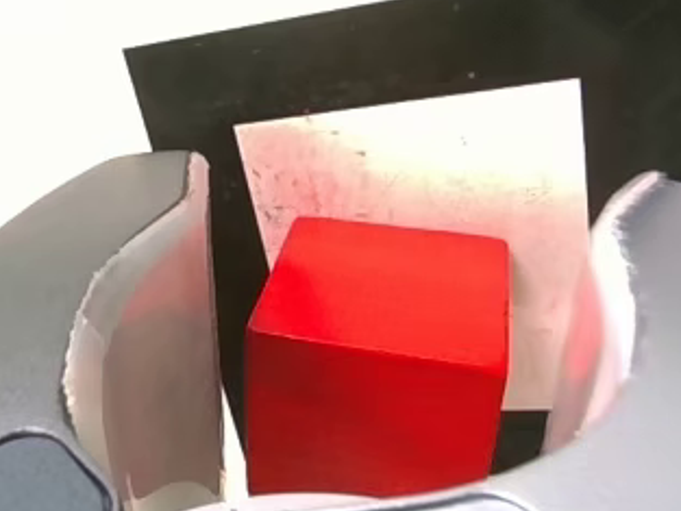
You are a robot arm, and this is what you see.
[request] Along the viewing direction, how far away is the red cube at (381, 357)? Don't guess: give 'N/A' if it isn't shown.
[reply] 0.134 m
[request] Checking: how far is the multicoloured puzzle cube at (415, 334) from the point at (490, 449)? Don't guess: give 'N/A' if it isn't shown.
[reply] N/A
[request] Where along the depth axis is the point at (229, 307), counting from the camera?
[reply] 0.184 m
